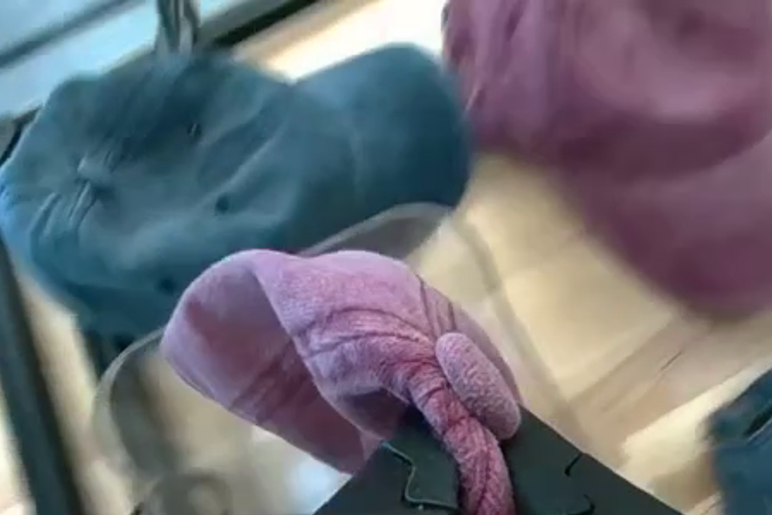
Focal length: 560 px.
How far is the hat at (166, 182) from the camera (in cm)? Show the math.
Real size ~ 25.1 cm
Edge pixels: (9, 248), (440, 68)
Apparent size = sqrt((440 - 9)**2 + (248 - 68)**2) = 467 px
Depth = focal length * real size / apparent size = 560 * 25.1 / 467 = 30.1 cm
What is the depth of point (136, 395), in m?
0.320
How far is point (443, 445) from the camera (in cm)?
7.6
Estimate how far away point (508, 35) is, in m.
0.293
